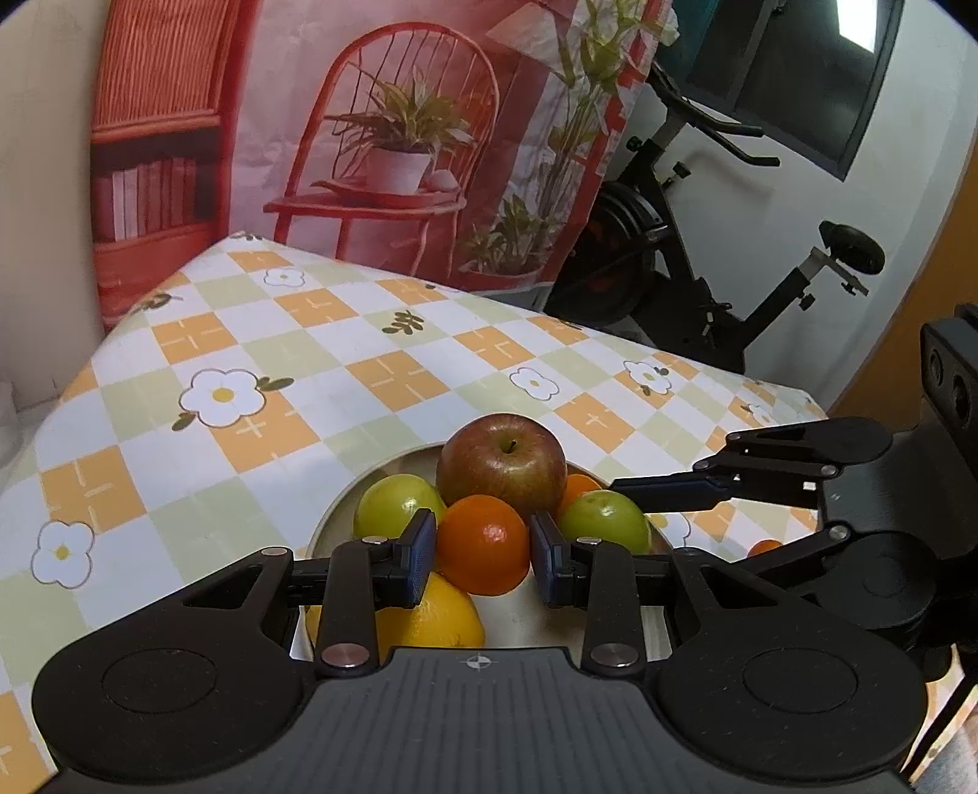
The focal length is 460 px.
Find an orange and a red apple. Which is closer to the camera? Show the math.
Orange: at (483, 539), depth ≈ 14.6 cm
Red apple: at (504, 456), depth ≈ 20.6 cm
Comparison: 14.6 < 20.6
Closer: orange
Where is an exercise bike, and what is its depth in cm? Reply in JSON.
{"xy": [609, 280], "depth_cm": 137.3}
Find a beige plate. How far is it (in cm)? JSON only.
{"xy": [514, 619], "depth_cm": 20.1}
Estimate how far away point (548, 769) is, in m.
0.038
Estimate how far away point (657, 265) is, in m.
1.317
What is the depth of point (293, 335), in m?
0.323
